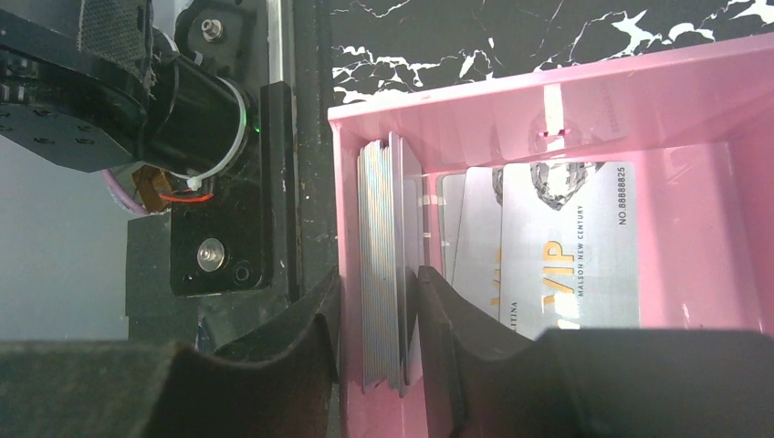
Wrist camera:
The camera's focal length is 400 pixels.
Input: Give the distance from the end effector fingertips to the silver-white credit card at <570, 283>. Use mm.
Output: 87mm, roughly.
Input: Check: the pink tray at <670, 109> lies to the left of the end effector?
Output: nope
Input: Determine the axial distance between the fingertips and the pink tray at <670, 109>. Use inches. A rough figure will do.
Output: 1in more.
